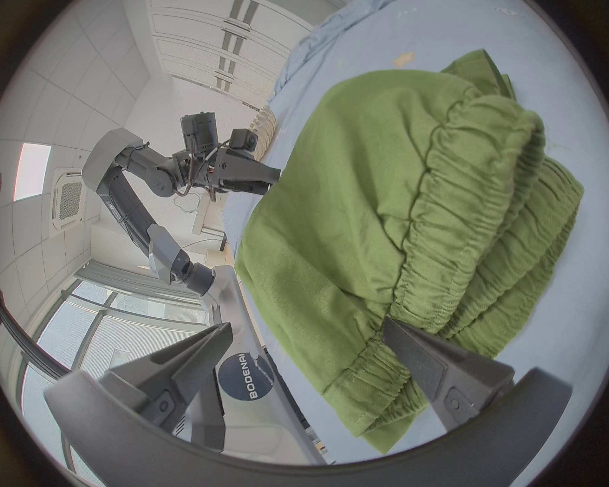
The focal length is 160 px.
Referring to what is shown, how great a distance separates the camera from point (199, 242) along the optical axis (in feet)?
10.592

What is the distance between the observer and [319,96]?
0.274 m

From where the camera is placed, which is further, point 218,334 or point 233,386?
point 233,386

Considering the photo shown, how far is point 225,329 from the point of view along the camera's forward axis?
3.15 inches

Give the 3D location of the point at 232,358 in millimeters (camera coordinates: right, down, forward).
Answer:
(-107, 169, 202)

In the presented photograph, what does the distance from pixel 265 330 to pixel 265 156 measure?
0.466m

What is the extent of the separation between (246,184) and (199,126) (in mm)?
125

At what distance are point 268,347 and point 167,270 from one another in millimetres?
322

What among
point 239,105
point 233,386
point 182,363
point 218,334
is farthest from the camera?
point 239,105

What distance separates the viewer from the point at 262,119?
398mm

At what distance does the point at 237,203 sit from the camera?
24.81 inches

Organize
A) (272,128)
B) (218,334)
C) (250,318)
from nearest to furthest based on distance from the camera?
(218,334), (250,318), (272,128)

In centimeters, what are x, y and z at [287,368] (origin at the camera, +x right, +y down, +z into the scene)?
(-1.8, 13.9, 15.7)

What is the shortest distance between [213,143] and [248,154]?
6.4cm

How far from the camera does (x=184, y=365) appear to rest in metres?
0.043

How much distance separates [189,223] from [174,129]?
1910 mm

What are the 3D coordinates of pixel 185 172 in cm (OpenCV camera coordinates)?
(-19.8, -12.0, 22.4)

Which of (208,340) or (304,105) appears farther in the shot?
(304,105)

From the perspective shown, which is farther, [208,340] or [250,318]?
[250,318]

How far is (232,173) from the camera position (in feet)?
0.573

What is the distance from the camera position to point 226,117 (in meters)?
2.079

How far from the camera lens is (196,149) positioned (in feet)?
0.679

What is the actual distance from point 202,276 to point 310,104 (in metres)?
0.507
